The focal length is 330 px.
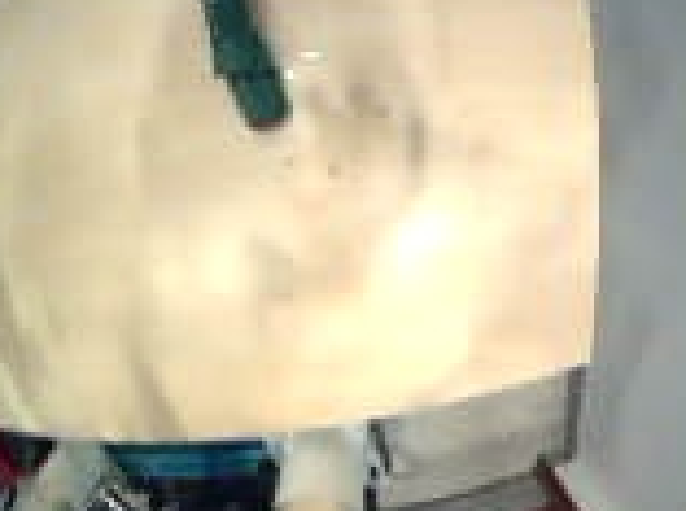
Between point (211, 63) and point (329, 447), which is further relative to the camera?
point (329, 447)

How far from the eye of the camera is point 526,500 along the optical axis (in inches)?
47.38

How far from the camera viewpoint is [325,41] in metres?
0.256

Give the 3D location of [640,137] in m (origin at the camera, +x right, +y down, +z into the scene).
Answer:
(0.726, -0.327, 0.574)

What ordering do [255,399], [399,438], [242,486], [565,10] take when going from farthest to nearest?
1. [399,438]
2. [242,486]
3. [255,399]
4. [565,10]

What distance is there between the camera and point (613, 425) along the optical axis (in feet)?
2.691

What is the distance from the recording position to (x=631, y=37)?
513 mm

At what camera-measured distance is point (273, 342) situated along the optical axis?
327 millimetres

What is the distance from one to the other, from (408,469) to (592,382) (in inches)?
36.34

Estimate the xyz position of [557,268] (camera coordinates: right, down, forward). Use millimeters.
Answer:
(218, 13, 288)

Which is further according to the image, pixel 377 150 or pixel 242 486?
pixel 242 486

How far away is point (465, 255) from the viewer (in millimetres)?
293

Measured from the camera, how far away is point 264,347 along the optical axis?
32.9 cm

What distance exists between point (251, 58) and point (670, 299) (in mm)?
966

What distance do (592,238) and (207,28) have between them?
16.80 inches

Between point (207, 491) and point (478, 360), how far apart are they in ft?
1.635

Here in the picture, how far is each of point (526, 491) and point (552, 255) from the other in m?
1.698

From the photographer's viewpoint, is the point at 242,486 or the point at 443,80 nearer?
the point at 443,80

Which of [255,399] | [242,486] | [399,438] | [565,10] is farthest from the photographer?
[399,438]

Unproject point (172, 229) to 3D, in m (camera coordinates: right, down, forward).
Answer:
(-0.160, -0.024, 0.306)

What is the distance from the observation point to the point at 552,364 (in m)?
0.318

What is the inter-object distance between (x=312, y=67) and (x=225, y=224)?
0.152 m

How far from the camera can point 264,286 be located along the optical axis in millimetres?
313
